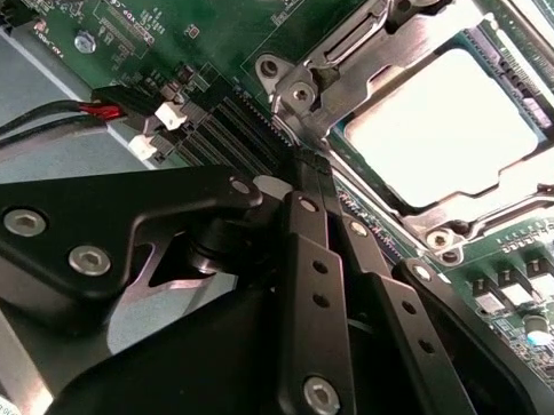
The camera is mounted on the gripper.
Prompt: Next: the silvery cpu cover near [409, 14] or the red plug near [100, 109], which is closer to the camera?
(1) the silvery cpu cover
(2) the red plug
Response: (1) the silvery cpu cover

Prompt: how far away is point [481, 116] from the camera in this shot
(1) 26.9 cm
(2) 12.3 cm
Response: (2) 12.3 cm

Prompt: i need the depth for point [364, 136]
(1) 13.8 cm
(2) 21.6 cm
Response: (1) 13.8 cm

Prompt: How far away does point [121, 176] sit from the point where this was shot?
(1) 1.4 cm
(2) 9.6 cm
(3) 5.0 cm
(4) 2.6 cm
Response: (2) 9.6 cm

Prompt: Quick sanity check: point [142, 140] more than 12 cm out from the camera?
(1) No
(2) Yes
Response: (2) Yes

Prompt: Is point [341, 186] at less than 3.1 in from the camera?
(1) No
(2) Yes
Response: (1) No

